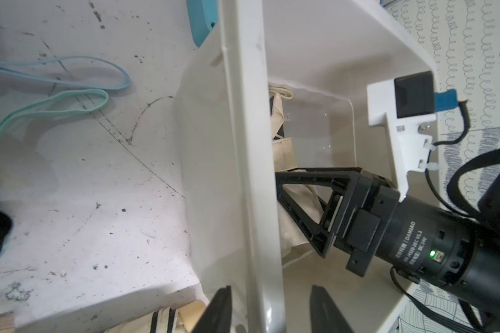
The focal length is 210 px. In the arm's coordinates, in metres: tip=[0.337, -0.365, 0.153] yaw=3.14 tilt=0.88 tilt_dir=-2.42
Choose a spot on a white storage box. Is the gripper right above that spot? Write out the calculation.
White storage box: pixel (325, 45)
Going straight down, the gripper lands at: (271, 300)
Error right in the picture ~ 0.074 m
Error up in the picture ~ 0.154 m
Picture right, in the arm's axes = (cos(yaw), sin(yaw)) = (cos(3.14), sin(3.14)) = (-1.000, 0.002)
Picture up, in the arm's axes = (-sin(yaw), cos(yaw)) = (-0.002, -1.000)
Move = error right * picture right + error up * picture up = 0.074 * (-1.000, 0.002) + 0.154 * (-0.002, -1.000) = (-0.074, -0.154) m
New position = tip + move = (0.337, -0.365) + (-0.074, -0.154) = (0.263, -0.519) m
Length of the move = sqrt((-0.074)**2 + (-0.154)**2) = 0.171 m
Lined up (within 0.02 m)? 0.171 >= 0.02, so no
